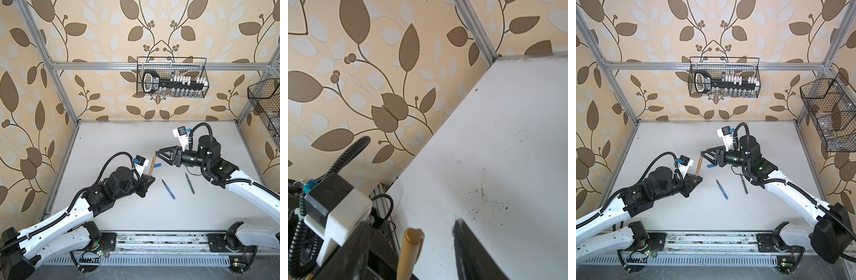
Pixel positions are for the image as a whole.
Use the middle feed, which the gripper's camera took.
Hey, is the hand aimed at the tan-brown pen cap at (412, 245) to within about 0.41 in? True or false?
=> false
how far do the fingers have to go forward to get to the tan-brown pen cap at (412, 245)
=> 0.5 cm
